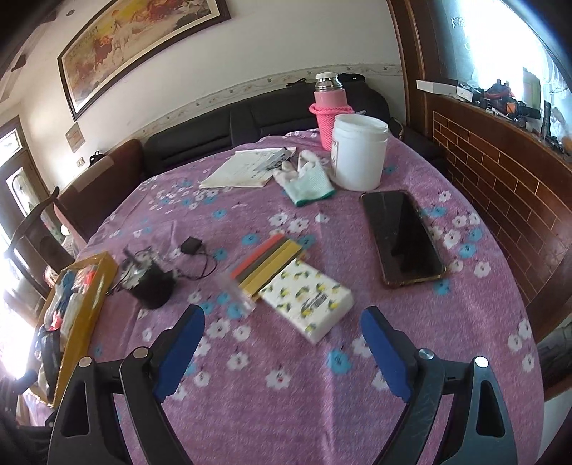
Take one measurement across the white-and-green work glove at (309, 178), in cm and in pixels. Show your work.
True size ≈ 7.1 cm
Endpoints: (286, 194), (324, 168)
Size in the image = √((324 - 286)² + (194 - 168)²) = 46 px
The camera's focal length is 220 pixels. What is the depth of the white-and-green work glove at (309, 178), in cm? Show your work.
Depth = focal length · true size / size in the image = 220 · 7.1 / 46 = 34.0 cm
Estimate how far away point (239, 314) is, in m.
0.220
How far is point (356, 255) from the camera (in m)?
0.240
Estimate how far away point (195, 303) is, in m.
0.243
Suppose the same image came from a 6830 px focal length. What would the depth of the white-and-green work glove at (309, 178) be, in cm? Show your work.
Depth = focal length · true size / size in the image = 6830 · 7.1 / 46 = 1054.2 cm
